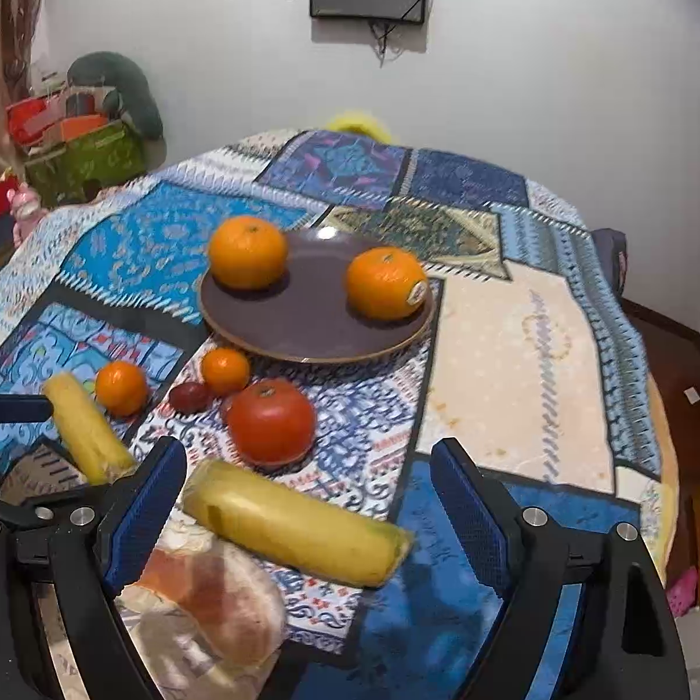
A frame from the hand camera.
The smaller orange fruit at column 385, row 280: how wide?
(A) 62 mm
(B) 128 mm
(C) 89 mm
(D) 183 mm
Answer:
(A)
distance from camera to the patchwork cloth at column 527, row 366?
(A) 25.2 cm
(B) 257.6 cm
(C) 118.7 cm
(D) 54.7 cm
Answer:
(A)
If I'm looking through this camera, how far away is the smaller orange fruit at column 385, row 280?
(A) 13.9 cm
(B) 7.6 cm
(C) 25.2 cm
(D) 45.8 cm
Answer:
(C)
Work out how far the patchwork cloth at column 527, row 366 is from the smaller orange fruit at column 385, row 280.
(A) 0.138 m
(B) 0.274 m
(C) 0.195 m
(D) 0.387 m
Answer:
(A)
